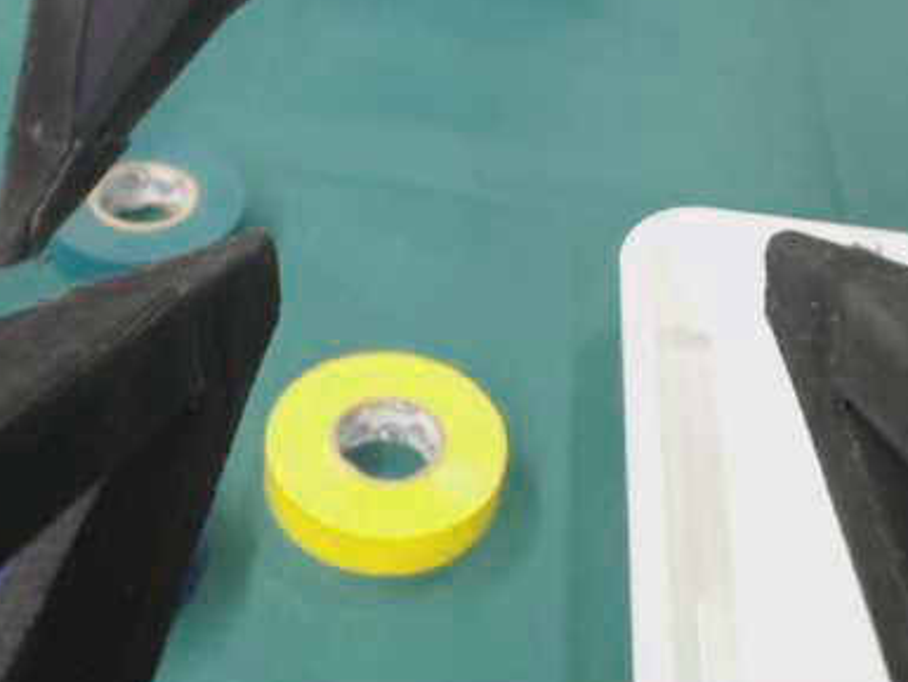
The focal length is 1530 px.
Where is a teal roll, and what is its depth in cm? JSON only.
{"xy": [170, 199], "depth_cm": 53.9}
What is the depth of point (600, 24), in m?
0.69
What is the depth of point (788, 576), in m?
0.47
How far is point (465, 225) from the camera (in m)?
0.57
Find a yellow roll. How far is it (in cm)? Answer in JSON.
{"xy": [364, 525], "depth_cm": 43.8}
